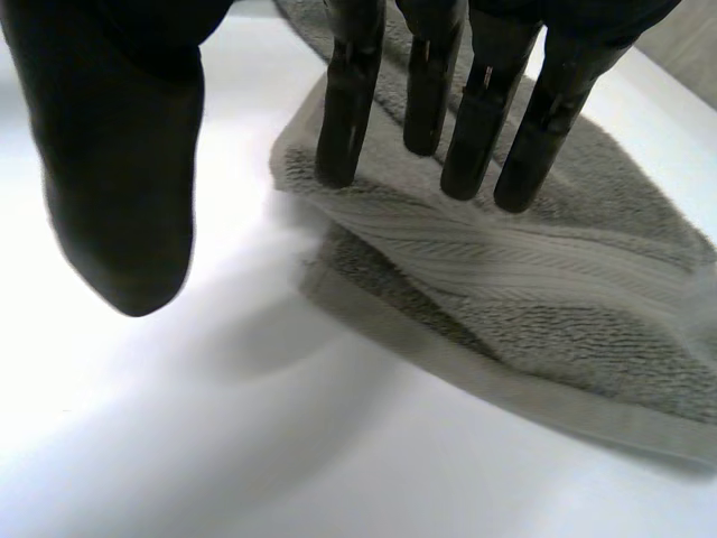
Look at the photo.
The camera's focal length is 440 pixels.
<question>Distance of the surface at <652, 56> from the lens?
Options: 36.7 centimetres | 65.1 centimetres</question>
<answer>65.1 centimetres</answer>
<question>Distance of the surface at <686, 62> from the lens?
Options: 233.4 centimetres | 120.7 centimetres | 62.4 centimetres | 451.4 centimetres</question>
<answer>62.4 centimetres</answer>
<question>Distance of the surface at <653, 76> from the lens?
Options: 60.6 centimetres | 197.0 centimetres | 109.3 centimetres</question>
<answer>60.6 centimetres</answer>
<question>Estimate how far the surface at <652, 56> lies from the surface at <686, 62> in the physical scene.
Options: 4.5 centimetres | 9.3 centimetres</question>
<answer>4.5 centimetres</answer>
